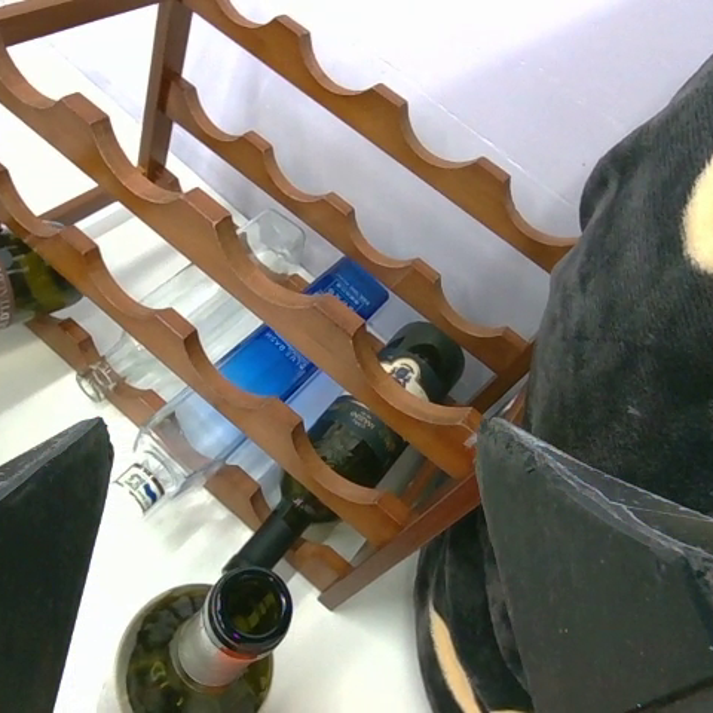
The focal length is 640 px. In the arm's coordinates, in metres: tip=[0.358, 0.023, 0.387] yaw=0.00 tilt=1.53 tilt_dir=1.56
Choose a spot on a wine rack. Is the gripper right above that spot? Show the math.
Wine rack: at (400, 520)
Spot straight below the gripper: (165, 624)
Error right in the picture ≈ 0.145 m
Error up in the picture ≈ 0.084 m
Picture right, in the arm's axes = (cos(yaw), sin(yaw)) = (cos(0.00), sin(0.00)) = (1.000, 0.000)
Picture up, in the arm's axes = (-sin(yaw), cos(yaw)) = (0.000, 1.000)
Move = error right × picture right + error up × picture up = 0.145 × (1.000, 0.000) + 0.084 × (0.000, 1.000) = (0.145, 0.084) m
New position = tip + move = (0.358, 0.023) + (0.145, 0.084) = (0.503, 0.107) m
Distance to move = √(0.145² + 0.084²) = 0.168 m
Lined up (within 0.02 m)? 0.168 ≥ 0.02, so no
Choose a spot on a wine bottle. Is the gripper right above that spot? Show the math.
Wine bottle: at (202, 637)
Spot straight below the gripper: (165, 624)
Error right in the picture ≈ 0.004 m
Error up in the picture ≈ -0.021 m
Picture right, in the arm's axes = (cos(yaw), sin(yaw)) = (cos(0.00), sin(0.00)) = (1.000, 0.000)
Picture up, in the arm's axes = (-sin(yaw), cos(yaw)) = (0.000, 1.000)
Move = error right × picture right + error up × picture up = 0.004 × (1.000, 0.000) + (-0.021) × (0.000, 1.000) = (0.004, -0.021) m
New position = tip + move = (0.358, 0.023) + (0.004, -0.021) = (0.362, 0.002) m
Distance to move = √(0.004² + (-0.021)²) = 0.021 m
Lined up (within 0.02 m)? 0.021 ≥ 0.02, so no
